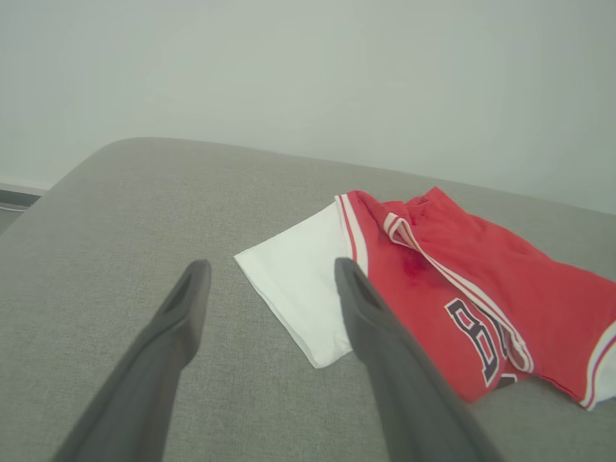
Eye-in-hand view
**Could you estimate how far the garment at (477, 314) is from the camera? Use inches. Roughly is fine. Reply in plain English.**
Estimated at 11 in.

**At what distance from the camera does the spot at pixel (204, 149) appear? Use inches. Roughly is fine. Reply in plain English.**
Depth: 19 in.

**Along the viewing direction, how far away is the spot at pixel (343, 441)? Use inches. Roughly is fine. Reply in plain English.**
Roughly 9 in from the viewpoint.

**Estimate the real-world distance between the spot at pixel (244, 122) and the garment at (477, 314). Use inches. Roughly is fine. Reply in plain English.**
Close to 23 in.

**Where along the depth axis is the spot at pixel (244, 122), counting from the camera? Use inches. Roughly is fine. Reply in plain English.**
27 in from the camera.

